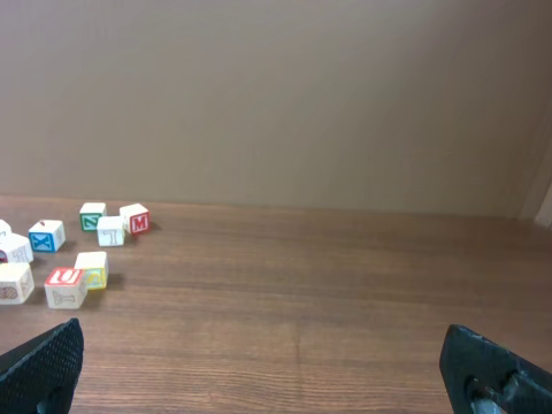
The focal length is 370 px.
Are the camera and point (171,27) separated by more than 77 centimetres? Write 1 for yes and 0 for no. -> 0
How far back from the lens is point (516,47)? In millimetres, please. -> 580 millimetres.
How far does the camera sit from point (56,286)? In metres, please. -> 0.360 metres.
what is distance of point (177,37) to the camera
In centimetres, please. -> 52.9 centimetres.
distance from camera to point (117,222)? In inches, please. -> 19.2 inches.
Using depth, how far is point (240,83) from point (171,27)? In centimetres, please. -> 12.4 centimetres.
